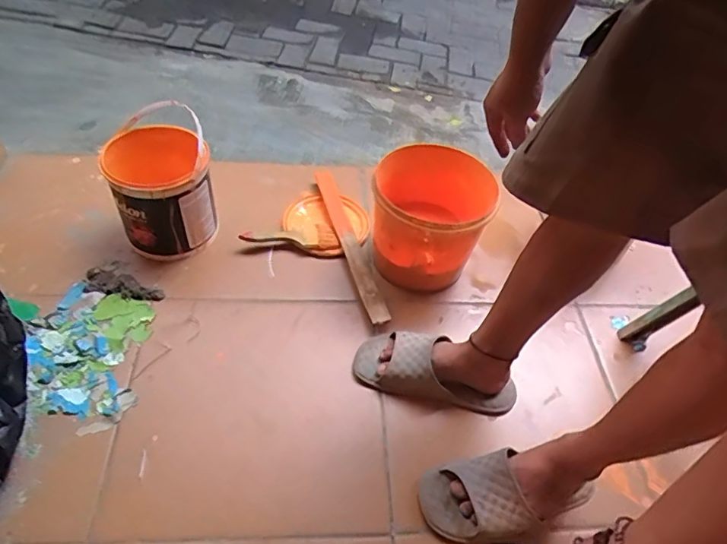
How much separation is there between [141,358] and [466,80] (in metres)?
1.763

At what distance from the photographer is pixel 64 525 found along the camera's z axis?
2.239 feet

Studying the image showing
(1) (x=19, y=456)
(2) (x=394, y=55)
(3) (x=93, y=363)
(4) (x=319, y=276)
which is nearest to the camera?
(1) (x=19, y=456)

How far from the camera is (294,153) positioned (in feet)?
4.237

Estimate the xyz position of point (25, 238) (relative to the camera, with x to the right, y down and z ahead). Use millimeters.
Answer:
(-672, -66, 1027)

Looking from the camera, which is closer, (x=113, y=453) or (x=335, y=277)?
(x=113, y=453)

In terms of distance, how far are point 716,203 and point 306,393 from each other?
2.036ft

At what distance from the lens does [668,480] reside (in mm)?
783

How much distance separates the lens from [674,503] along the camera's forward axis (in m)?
0.304

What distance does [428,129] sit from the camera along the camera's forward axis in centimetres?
155.9

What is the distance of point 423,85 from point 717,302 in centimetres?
180.8

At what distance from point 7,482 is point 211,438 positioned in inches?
10.51

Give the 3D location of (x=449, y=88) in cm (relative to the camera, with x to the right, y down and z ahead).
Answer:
(34.5, -73.3, 206.4)

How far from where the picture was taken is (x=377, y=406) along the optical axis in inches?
33.00

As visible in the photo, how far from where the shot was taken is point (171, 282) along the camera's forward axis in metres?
0.966

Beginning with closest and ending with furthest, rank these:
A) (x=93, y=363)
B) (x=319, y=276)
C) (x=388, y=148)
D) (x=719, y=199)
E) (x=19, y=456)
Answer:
1. (x=719, y=199)
2. (x=19, y=456)
3. (x=93, y=363)
4. (x=319, y=276)
5. (x=388, y=148)

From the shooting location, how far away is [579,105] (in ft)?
1.651

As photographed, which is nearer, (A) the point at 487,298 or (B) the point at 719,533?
(B) the point at 719,533

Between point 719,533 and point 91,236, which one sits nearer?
point 719,533

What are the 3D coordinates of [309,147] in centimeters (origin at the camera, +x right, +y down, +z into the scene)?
(-14.3, -32.6, 135.7)

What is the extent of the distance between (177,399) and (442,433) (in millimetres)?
426

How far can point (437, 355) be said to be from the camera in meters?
0.807

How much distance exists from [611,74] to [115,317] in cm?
82.4
